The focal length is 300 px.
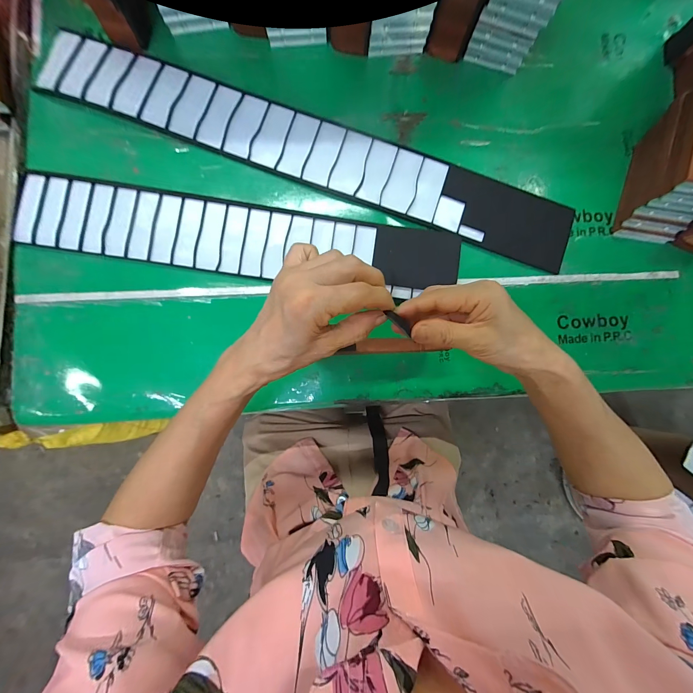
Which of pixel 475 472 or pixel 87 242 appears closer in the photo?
pixel 87 242

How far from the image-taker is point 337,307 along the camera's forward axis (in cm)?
19.1

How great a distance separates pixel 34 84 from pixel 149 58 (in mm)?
153

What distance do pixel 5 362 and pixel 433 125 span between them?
631mm

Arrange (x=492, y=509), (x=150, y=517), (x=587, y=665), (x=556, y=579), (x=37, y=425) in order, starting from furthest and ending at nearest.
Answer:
(x=492, y=509)
(x=37, y=425)
(x=150, y=517)
(x=556, y=579)
(x=587, y=665)

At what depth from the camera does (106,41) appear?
40.5 cm

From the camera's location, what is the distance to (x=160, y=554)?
218 mm

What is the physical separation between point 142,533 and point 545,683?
0.256 metres

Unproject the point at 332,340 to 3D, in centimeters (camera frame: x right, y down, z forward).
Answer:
(-1.0, -0.4, 21.1)

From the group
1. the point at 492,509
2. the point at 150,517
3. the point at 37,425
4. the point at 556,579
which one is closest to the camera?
the point at 556,579

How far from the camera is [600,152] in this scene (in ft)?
1.430

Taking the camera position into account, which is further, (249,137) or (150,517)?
(249,137)

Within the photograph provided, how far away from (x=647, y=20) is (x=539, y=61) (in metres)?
0.195

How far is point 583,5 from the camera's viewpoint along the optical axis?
43.9cm

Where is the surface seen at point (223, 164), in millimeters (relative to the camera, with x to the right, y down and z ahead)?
(-163, -242, 395)

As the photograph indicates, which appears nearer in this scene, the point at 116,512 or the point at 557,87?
the point at 116,512

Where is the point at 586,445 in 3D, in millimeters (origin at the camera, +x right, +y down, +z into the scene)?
(202, 83, 250)

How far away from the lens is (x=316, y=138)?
403 mm

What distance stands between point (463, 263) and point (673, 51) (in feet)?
1.540

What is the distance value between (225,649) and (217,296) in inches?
13.09

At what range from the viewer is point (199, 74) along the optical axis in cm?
40.2

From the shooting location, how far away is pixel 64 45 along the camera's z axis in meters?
0.404

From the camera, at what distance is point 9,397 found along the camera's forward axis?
1.177 ft
